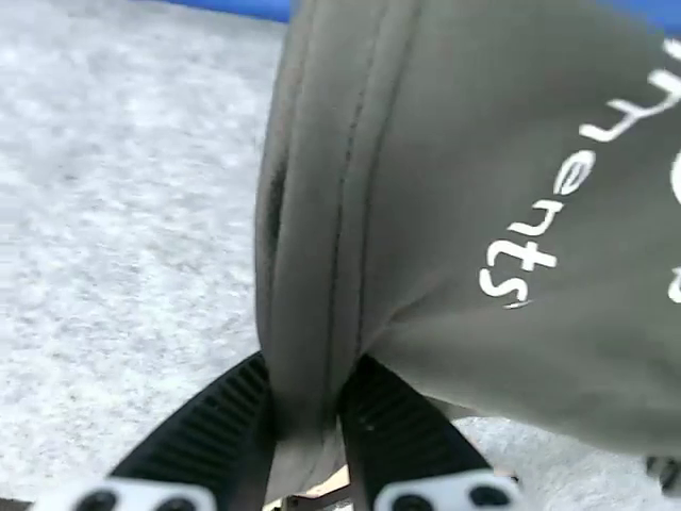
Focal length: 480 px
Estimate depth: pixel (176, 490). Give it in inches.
About 2.9in
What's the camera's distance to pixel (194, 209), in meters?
About 0.132m
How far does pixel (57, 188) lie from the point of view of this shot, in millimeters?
About 126mm
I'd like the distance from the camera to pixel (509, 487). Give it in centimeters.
About 7.5cm
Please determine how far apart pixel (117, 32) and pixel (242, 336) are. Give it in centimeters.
About 9.8cm
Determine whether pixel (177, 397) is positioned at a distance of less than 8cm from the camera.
No
